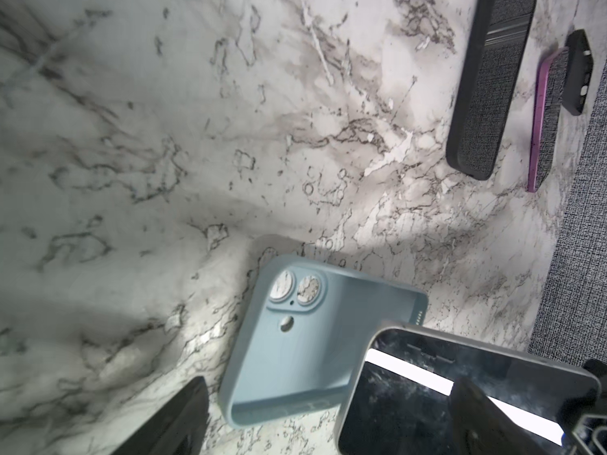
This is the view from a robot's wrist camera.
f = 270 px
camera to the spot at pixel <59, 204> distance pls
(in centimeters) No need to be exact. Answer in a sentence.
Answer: In this image, the depth of the spot at pixel <59, 204> is roughly 8 centimeters.
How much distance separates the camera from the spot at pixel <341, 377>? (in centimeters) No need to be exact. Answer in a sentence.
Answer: The estimated depth of the spot at pixel <341, 377> from the camera is 17 centimeters.
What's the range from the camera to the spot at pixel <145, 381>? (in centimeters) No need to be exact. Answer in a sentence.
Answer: Looking through the camera, the spot at pixel <145, 381> is about 10 centimeters away.
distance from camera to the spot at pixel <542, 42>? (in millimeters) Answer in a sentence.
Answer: In this image, the depth of the spot at pixel <542, 42> is roughly 274 millimeters.
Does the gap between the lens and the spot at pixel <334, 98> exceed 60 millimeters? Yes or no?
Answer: Yes.
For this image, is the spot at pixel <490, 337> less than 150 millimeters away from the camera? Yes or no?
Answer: No.
